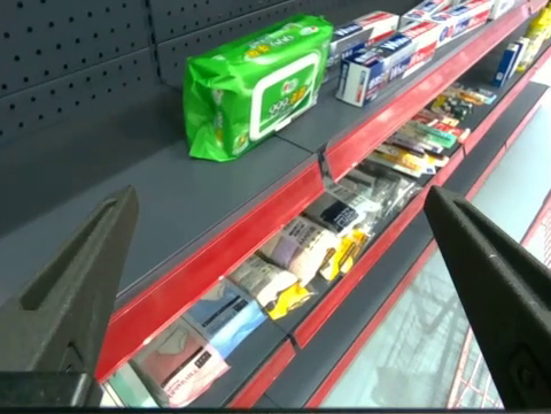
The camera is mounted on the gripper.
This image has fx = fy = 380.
Would you say the spot at pixel (410, 386) is behind the spot at pixel (528, 375), depth-wise, from the camera's view?
[A] Yes [B] No

[A]

In this photo, does the spot at pixel (229, 288) lie less than 1000 mm from the point the shot was taken from?
[A] No [B] Yes

[B]

Do you think the spot at pixel (103, 168) or the spot at pixel (343, 306) is closer to the camera?
[A] the spot at pixel (103, 168) [B] the spot at pixel (343, 306)

[A]

How far is the spot at pixel (369, 307) from where the picture was taken?
[A] 1706 mm [B] 1211 mm

[B]

Taking depth into account, what's the distance between the spot at pixel (369, 307) and the spot at pixel (343, 306)?
[A] 22 mm [B] 12 mm [C] 82 mm [D] 43 mm

[C]

Give an estimate of the distance between the spot at pixel (103, 168) and the spot at pixel (410, 386).
[A] 2222 mm [B] 1144 mm

[B]

